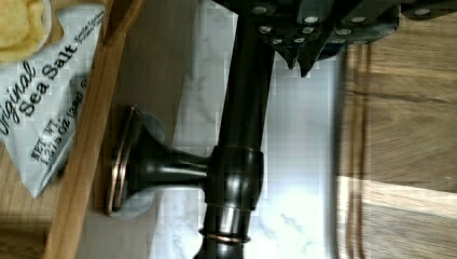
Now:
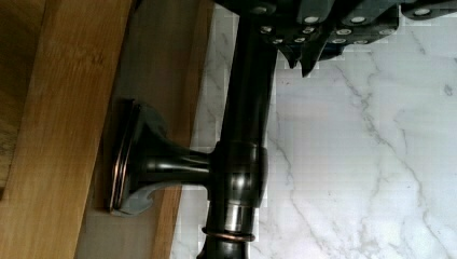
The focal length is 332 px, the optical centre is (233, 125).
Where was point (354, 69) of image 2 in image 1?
[192, 54]
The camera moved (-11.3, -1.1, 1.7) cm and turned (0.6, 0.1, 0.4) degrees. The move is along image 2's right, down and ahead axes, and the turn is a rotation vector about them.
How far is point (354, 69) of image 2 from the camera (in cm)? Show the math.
Match in image 1: (192, 54)
Lens distortion: small
Without the rotation = (192, 54) rotated by (-0.6, -0.1, -0.4) degrees = (191, 58)
Parallax in x = 191 - 354 = -163 px
Pixels from centre = 191 - 233 = -42 px
Depth = (focal length * move right - pixels from centre * move ahead) / parallax = (332 * (-11.3) - (-42) * 1.7) / (-163) = (-3751.6 - (-71.4)) / (-163) = -3680.2 / (-163) = 22.6 cm
